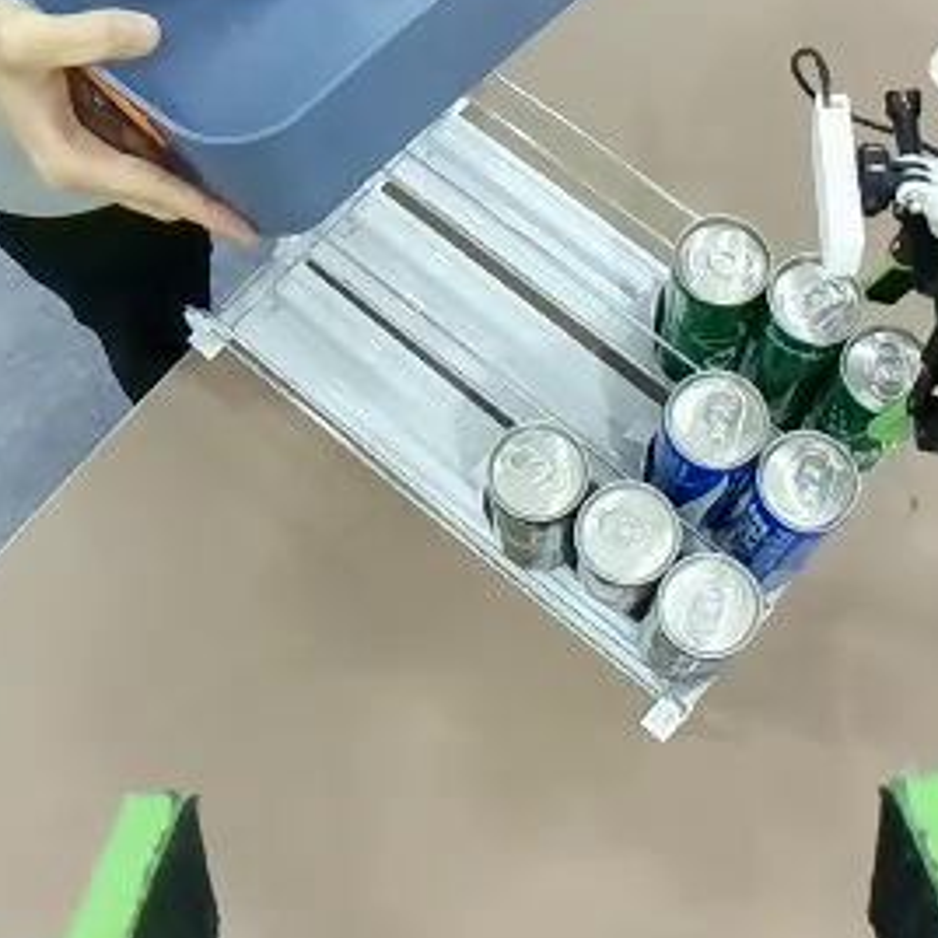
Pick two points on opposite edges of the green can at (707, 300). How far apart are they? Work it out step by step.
Real span ≈ 5.1 cm
Edges: (667, 288), (761, 317)
Span in pixels = √((761 − 667)² + (317 − 288)²) = 98 px
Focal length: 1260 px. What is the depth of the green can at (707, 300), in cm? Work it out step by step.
Distance from the camera = focal length × real span ÷ span in pixels = 1260 × 5.1 ÷ 98 = 65.6 cm
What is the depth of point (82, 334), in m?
1.745
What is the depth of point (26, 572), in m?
0.726
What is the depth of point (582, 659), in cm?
71.5
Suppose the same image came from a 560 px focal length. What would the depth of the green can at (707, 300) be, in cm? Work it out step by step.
Distance from the camera = focal length × real span ÷ span in pixels = 560 × 5.1 ÷ 98 = 29.1 cm
